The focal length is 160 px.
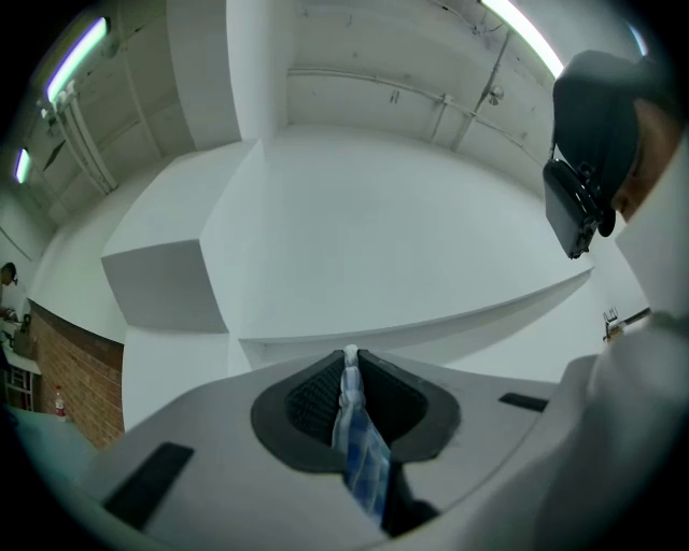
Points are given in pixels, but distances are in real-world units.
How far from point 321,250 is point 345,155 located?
51.7 cm

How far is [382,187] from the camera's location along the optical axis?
51.8 cm

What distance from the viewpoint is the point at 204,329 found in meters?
0.239

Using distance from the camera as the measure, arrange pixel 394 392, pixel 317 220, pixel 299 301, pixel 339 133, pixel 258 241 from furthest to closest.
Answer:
pixel 339 133 > pixel 317 220 > pixel 258 241 > pixel 299 301 > pixel 394 392

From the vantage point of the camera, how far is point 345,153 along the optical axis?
24.22 inches

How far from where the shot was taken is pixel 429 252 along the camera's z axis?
16.13 inches

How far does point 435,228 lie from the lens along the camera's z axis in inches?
18.09

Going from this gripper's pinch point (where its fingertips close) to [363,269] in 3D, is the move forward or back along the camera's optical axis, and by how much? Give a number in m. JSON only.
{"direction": "forward", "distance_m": 0.248}

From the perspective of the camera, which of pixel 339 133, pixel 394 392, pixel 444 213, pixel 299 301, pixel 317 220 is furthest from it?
pixel 339 133

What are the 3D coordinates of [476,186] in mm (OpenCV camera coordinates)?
(719, -494, 698)

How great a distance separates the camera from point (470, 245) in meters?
0.453

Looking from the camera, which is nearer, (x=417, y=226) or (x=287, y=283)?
(x=287, y=283)

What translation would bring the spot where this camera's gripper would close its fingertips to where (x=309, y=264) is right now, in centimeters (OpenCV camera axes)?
(-8.9, -7.7, 23.5)

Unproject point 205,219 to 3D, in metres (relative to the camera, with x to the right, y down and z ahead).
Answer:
(-0.237, -0.094, 0.213)

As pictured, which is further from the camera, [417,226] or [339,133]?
[339,133]

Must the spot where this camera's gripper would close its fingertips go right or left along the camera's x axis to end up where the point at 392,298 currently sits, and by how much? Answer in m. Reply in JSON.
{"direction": "right", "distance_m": 0.088}

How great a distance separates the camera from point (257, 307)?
0.288 meters

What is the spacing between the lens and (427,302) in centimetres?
34.2

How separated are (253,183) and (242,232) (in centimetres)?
17.1

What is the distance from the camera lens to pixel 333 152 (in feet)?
1.996

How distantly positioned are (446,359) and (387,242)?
1.363 feet

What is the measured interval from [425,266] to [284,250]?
1.125ft

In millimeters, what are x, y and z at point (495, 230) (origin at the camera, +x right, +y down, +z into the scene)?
(625, -187, 531)

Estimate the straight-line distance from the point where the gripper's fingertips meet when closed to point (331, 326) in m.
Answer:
0.194

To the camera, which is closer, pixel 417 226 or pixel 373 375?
pixel 373 375

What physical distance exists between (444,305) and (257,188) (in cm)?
60.7

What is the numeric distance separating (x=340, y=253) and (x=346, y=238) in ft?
0.158
